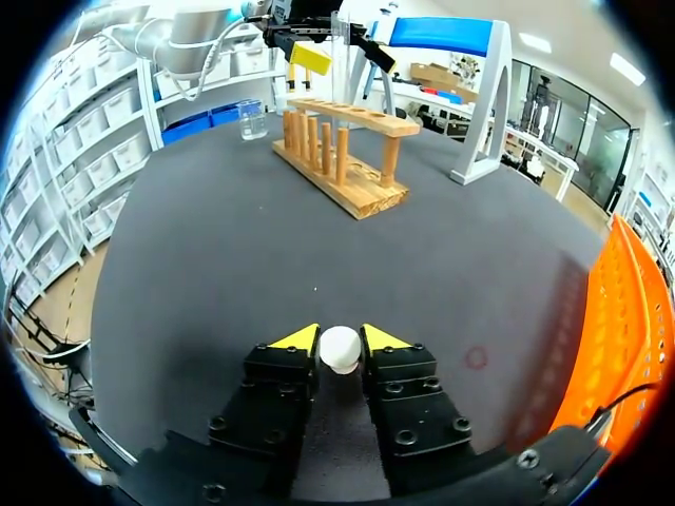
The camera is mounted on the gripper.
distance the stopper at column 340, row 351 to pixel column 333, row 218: 5.5 in
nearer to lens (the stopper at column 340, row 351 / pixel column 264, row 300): The stopper at column 340, row 351
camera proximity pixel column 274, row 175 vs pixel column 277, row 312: Pixel column 277, row 312
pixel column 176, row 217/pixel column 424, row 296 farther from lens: Pixel column 176, row 217
